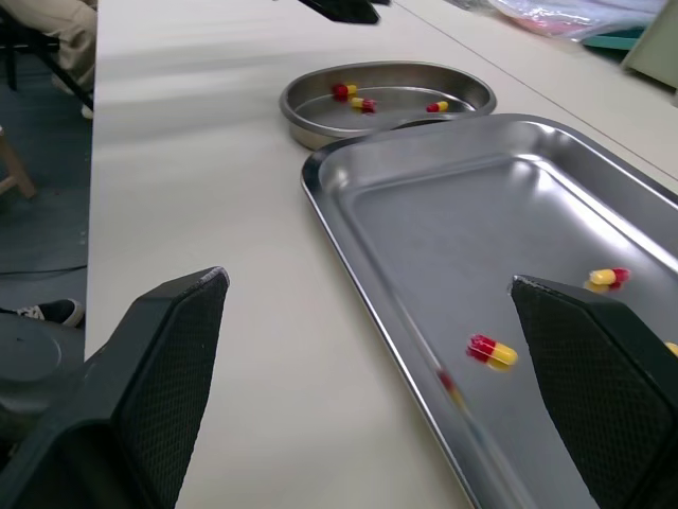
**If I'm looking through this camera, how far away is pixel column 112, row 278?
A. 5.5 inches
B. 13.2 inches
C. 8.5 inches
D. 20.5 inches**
C

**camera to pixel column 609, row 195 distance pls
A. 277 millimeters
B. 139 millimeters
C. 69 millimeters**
A

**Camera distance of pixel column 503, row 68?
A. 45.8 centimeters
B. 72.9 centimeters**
A

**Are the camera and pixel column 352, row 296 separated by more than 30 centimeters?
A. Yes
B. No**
B

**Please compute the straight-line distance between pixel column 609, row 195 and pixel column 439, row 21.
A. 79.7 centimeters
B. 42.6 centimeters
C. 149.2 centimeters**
B

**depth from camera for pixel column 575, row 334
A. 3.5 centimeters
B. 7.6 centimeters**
B

